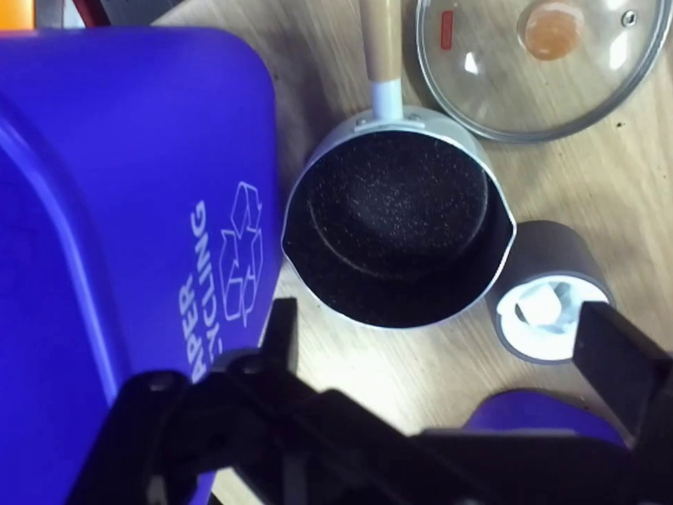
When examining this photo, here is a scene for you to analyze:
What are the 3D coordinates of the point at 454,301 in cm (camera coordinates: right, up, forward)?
(9.6, -4.0, 41.5)

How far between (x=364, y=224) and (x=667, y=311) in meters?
0.286

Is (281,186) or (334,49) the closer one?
(334,49)

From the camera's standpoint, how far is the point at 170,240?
21.7cm

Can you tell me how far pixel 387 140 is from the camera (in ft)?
1.396

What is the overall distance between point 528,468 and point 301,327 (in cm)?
45.2

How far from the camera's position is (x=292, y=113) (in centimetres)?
42.9

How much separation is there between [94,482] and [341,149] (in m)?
0.376

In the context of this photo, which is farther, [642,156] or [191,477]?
[642,156]

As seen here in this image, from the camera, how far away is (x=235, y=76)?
329 mm

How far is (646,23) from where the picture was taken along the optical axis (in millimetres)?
363

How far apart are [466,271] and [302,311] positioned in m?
0.175

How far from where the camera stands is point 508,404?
1.673ft

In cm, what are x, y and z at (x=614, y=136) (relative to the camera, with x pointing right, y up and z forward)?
(21.8, 9.1, 40.1)

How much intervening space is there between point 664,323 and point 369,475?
19.35 inches

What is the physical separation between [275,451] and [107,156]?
0.122 m

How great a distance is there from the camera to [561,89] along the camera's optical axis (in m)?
0.390

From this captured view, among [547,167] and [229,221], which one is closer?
[229,221]

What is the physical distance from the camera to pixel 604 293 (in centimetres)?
37.6

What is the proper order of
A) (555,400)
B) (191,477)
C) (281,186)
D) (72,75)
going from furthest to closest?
(555,400) → (281,186) → (72,75) → (191,477)

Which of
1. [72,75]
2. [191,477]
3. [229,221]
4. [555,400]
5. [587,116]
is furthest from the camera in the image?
[555,400]

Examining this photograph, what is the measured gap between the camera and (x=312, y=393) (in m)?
0.098

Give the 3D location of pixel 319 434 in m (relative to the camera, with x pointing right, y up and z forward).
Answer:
(-0.003, -0.031, 0.086)
